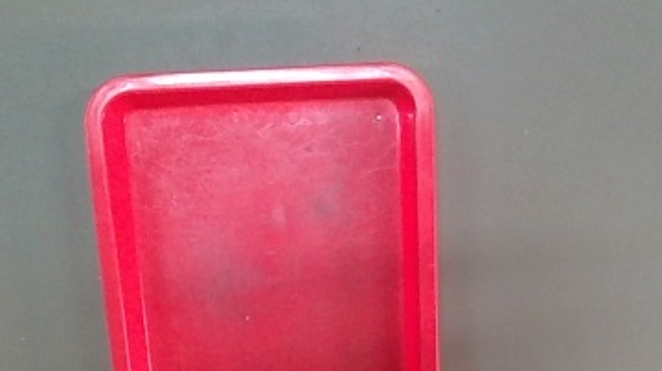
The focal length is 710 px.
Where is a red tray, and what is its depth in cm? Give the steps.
Location: (263, 195)
Edge pixels: (104, 282), (434, 265)
Span in the image = √((434 − 104)² + (282 − 265)²) = 330 px
True span ≈ 26.3 cm
Depth = focal length × true span ÷ span in the image = 710 × 26.3 ÷ 330 = 56.6 cm
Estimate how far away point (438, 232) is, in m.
0.589
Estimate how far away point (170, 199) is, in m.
0.573
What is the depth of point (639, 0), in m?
0.552
